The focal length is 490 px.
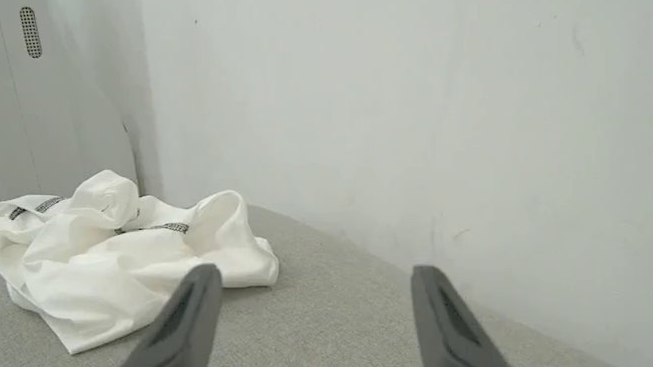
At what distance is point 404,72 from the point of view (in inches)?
23.82

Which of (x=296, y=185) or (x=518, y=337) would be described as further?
(x=296, y=185)

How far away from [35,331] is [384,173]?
446 mm

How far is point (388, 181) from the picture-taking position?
664 mm

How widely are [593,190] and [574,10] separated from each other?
17.0cm

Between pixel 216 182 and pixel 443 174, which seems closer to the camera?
pixel 443 174

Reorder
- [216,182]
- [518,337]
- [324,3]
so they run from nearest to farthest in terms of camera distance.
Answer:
[518,337]
[324,3]
[216,182]

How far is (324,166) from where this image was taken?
0.75m

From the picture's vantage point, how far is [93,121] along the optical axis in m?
1.04

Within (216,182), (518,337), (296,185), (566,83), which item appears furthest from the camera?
(216,182)

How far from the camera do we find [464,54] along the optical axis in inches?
21.44

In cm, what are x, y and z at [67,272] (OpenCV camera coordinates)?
(-19.7, 6.7, 36.5)

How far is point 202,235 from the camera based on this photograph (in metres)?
0.42

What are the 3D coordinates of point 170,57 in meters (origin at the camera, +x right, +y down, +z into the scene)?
(-0.308, -0.247, 0.979)

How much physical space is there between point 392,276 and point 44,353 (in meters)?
0.31

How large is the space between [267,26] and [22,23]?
18.01 inches

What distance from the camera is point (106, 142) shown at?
1081mm

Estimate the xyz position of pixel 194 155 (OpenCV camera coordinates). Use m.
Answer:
(-0.271, -0.056, 1.008)

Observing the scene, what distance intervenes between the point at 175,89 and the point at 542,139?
2.406 feet

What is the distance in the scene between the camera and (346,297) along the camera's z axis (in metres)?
0.42

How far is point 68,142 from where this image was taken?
0.99 metres

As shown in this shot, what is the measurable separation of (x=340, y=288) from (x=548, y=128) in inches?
10.43

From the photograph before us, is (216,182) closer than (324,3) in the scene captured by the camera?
No
